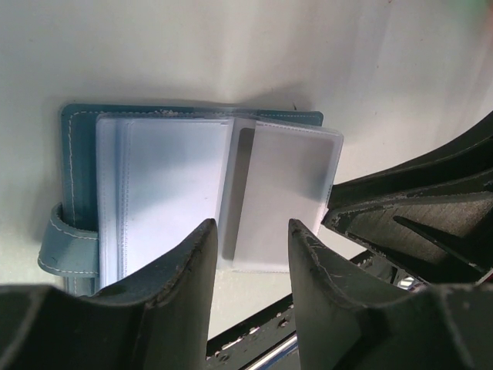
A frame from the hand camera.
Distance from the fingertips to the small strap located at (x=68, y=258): 8 centimeters.
